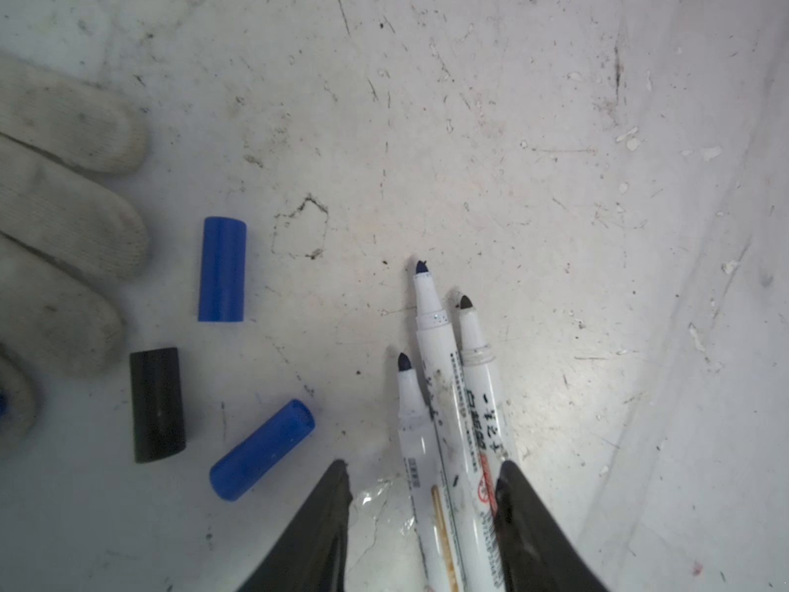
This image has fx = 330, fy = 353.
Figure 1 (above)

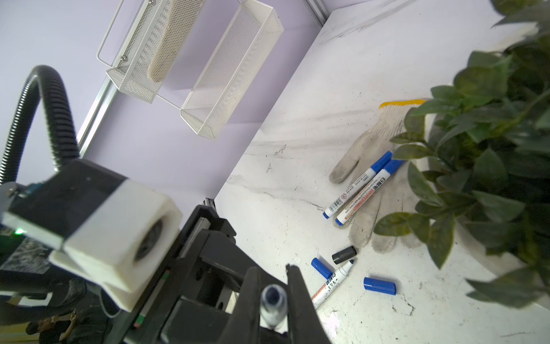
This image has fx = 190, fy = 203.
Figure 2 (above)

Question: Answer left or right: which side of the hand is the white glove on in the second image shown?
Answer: right

